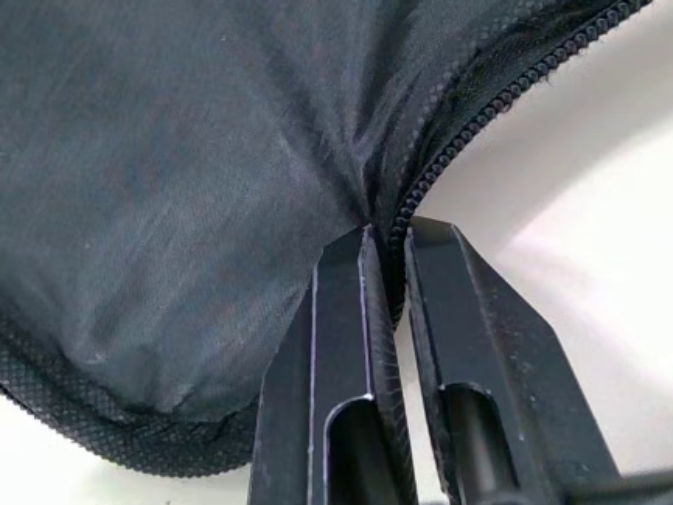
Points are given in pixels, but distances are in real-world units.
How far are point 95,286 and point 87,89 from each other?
0.124 feet

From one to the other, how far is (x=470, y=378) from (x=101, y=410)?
0.245 ft

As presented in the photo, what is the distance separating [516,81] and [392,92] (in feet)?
0.065

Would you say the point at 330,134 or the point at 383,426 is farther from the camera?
the point at 330,134

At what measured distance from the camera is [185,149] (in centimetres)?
11.1

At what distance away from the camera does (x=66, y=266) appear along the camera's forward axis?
0.384 ft

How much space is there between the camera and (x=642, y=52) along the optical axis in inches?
3.98

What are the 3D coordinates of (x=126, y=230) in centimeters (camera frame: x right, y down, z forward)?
(-3.9, -0.4, 11.5)

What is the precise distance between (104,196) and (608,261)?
0.092 m

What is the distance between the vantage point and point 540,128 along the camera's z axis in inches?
4.05

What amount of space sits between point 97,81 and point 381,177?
59mm

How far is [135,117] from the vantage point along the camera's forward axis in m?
0.114

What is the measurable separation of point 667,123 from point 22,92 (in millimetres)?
120

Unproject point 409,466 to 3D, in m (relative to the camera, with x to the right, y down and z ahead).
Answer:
(0.008, 0.023, 0.067)

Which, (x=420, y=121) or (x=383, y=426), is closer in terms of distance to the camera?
(x=383, y=426)

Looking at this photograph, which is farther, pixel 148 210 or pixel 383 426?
pixel 148 210

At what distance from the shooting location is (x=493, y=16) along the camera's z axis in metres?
0.091

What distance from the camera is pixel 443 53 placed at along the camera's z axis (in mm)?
95

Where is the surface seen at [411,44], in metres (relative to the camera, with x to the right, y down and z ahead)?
(0.012, -0.034, 0.098)

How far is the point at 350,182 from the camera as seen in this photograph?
10.3 cm

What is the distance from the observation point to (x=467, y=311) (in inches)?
2.75
